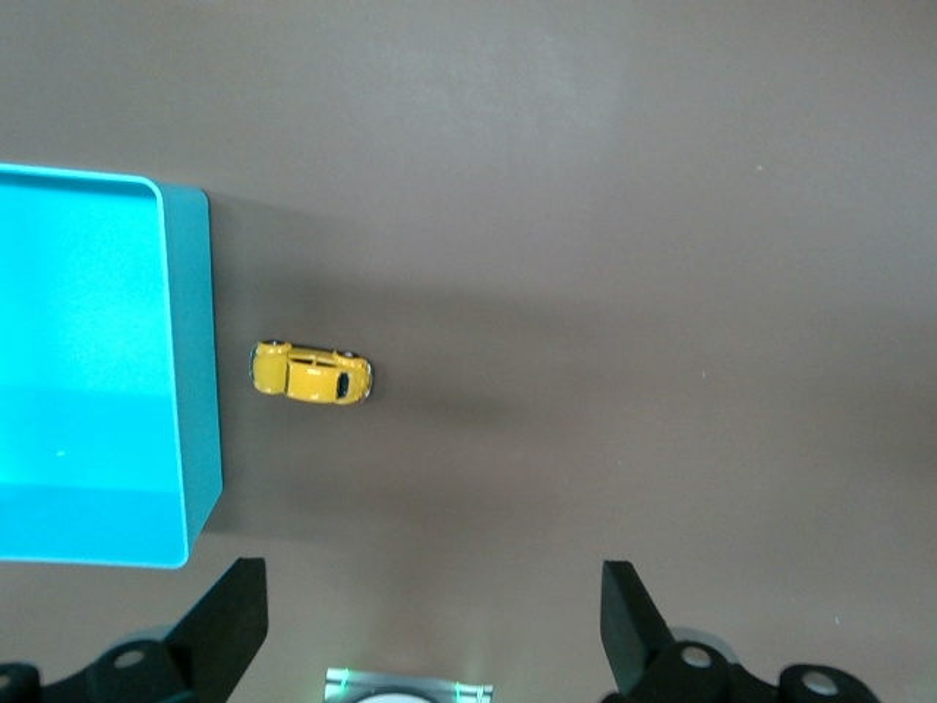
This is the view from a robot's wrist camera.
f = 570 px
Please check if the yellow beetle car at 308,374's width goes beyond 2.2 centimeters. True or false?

true

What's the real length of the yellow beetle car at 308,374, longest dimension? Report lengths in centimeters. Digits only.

11.0

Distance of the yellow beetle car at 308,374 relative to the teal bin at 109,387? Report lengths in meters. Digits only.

0.201

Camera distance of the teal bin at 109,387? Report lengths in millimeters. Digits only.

534

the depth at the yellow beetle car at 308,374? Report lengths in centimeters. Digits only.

50.5

